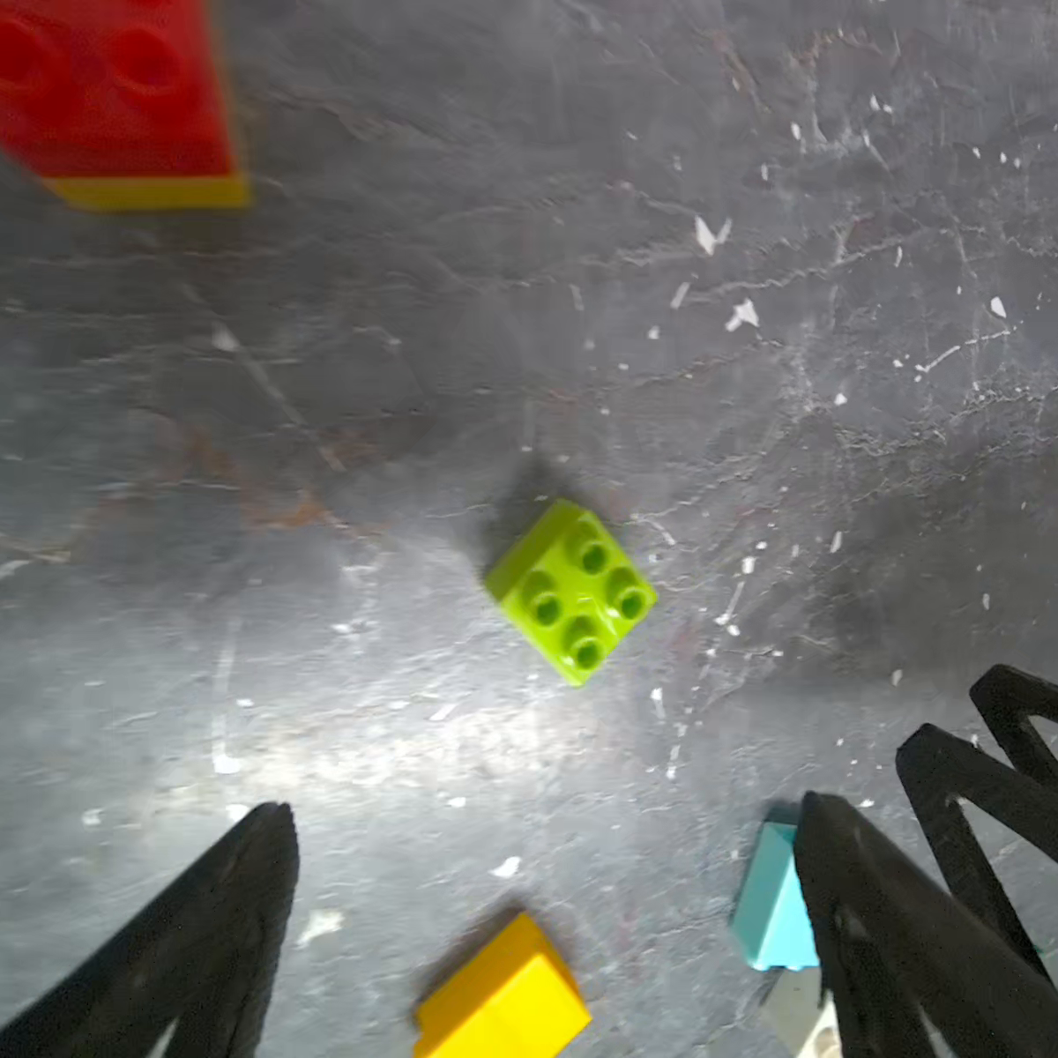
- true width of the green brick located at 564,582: 35mm
